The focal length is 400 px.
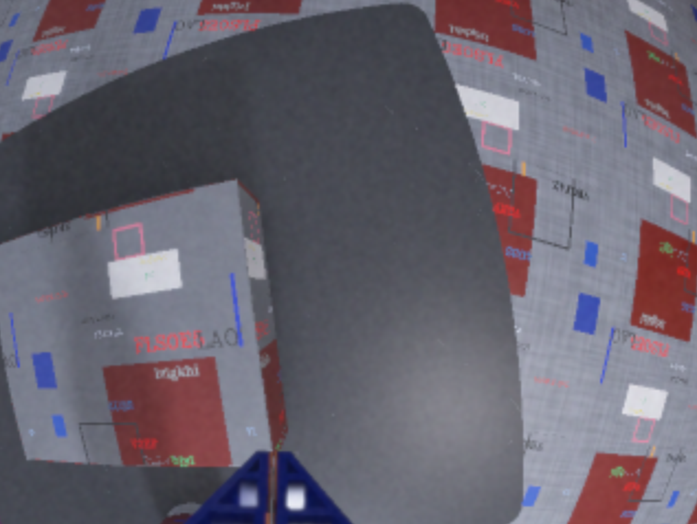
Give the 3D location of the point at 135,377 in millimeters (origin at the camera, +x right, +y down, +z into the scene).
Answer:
(-115, 61, 187)

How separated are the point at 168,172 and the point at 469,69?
0.224 meters

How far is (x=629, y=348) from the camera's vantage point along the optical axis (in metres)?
0.250

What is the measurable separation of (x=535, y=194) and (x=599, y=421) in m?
0.170

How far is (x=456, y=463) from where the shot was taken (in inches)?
9.53

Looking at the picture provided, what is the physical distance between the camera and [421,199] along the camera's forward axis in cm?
25.2

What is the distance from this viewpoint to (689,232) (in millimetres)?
257

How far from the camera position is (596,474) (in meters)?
0.243

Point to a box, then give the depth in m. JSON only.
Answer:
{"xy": [144, 333], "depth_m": 0.189}

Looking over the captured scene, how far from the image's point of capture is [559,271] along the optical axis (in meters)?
0.252

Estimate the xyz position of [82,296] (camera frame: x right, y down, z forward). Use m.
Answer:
(-0.149, 0.015, 0.189)

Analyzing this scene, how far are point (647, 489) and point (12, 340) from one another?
1.671 feet

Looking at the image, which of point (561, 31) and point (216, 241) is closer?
point (216, 241)

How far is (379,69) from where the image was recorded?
0.845ft

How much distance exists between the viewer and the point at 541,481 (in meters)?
0.243

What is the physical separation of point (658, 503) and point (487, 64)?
0.390m
